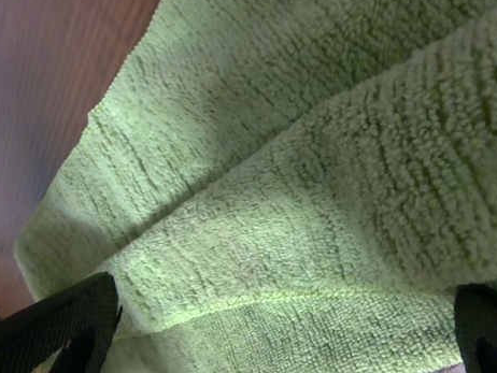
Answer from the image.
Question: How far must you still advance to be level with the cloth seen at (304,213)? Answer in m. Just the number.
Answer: 0.021

